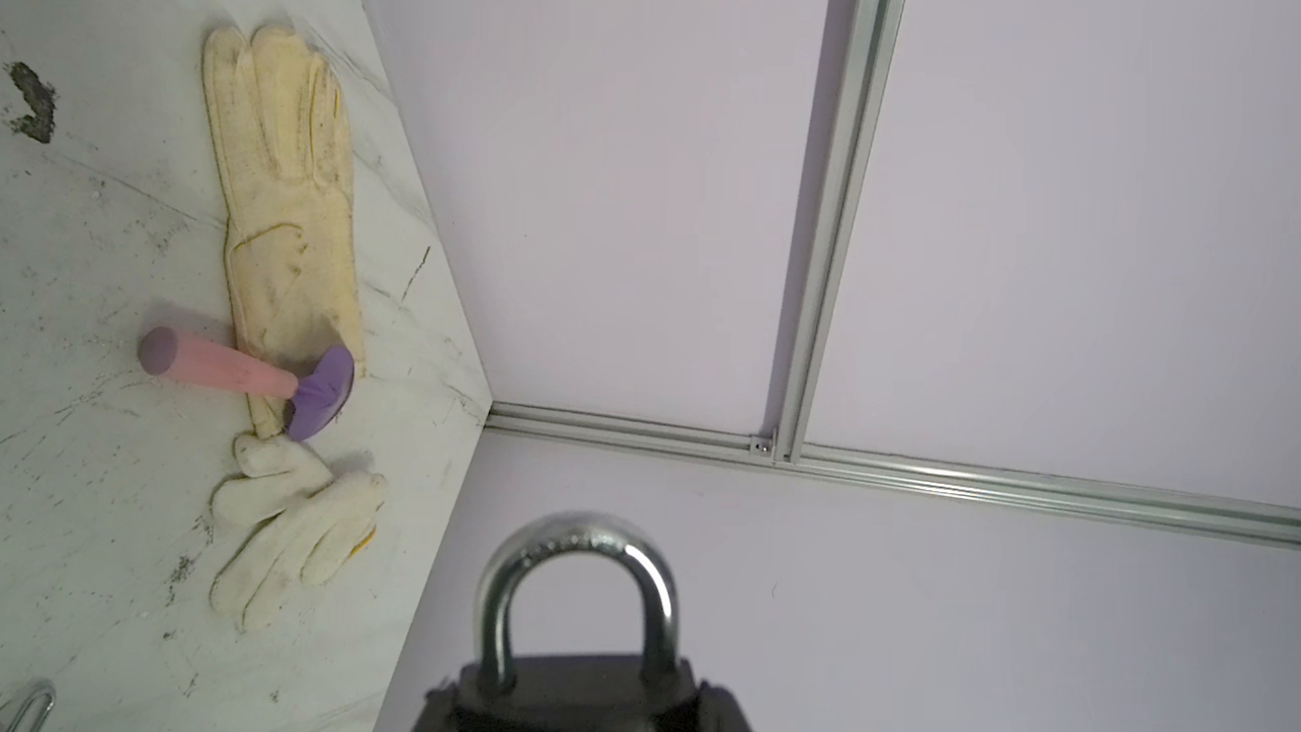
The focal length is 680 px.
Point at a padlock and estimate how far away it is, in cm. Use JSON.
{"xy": [577, 728], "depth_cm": 8.8}
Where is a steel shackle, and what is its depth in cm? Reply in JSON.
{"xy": [577, 530], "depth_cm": 9.7}
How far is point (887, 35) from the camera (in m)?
0.47
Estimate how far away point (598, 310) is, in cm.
77.2
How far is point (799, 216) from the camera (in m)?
0.62
